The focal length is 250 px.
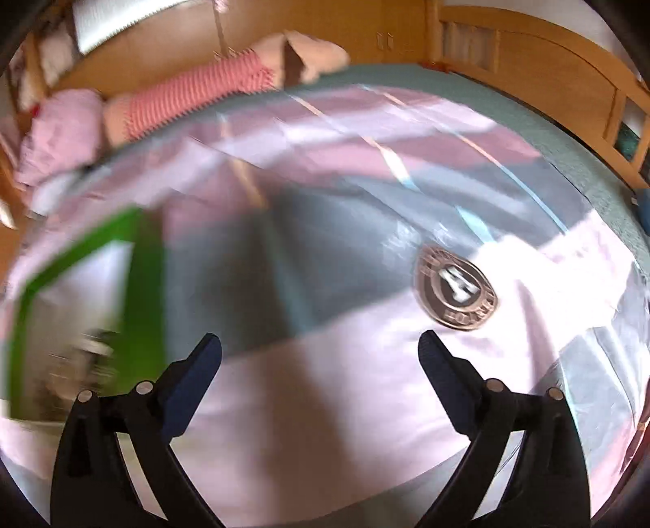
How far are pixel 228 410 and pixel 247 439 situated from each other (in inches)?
0.97

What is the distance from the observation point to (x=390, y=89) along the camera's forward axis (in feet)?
1.68

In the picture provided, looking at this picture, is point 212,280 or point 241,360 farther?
point 212,280

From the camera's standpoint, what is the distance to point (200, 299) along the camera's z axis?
198mm

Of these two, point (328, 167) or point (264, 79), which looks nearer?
point (328, 167)

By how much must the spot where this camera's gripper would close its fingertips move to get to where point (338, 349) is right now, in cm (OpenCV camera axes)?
(1.1, 2.2, 3.7)

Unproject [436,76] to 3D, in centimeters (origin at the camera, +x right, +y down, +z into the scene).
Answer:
(49.2, -80.2, 74.9)

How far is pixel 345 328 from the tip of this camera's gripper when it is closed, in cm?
5.0

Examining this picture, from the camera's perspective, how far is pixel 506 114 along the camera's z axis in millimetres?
488

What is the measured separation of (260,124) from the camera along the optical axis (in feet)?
1.38

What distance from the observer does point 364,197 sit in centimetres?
21.9

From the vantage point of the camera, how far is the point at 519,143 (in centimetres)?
33.3

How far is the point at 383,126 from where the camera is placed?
37.7 cm

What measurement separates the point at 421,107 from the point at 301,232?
1.455 feet

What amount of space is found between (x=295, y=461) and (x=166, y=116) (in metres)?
0.92

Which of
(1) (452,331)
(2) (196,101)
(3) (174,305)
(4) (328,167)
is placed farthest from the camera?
(2) (196,101)

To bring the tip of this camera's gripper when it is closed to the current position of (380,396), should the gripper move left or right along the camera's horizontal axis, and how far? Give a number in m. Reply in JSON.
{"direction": "right", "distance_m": 0.038}

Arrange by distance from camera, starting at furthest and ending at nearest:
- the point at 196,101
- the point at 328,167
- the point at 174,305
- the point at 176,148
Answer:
the point at 196,101, the point at 176,148, the point at 328,167, the point at 174,305

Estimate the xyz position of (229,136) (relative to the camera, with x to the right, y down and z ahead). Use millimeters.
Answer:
(-177, -249, 415)

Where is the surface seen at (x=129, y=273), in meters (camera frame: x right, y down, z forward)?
(-0.147, 0.007, 0.152)

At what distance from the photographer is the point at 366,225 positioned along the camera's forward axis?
0.21m

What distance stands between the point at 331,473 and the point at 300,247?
18.3 cm

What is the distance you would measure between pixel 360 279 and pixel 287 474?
156 mm

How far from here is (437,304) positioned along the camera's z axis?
0.574 feet

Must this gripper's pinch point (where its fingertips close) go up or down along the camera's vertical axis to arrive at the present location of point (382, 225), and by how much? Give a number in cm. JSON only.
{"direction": "up", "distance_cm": 7.0}

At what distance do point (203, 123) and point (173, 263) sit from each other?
1.442ft
